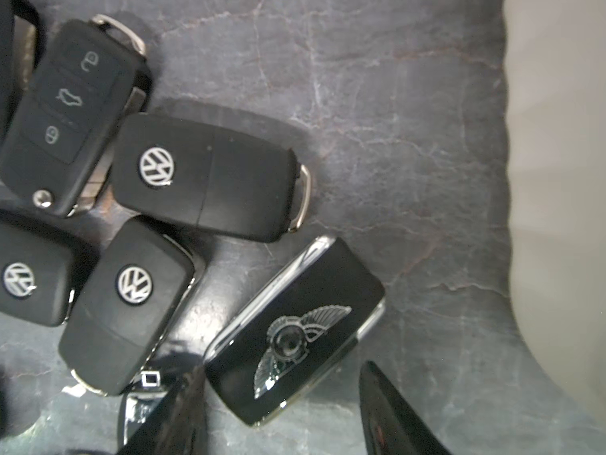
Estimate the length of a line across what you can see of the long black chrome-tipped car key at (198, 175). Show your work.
True size ≈ 6.8 cm
Edges: (115, 157), (309, 200)
Size in the image = √((309 − 115)² + (200 − 157)²) = 199 px
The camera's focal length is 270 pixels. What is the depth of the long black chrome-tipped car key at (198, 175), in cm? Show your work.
Distance = focal length × true size ÷ size in the image = 270 × 6.8 ÷ 199 = 9.2 cm
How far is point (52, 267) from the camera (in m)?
0.098
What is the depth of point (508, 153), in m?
0.091
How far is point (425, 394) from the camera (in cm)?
10.0
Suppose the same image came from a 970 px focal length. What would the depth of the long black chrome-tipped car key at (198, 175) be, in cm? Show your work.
Distance = focal length × true size ÷ size in the image = 970 × 6.8 ÷ 199 = 33.1 cm
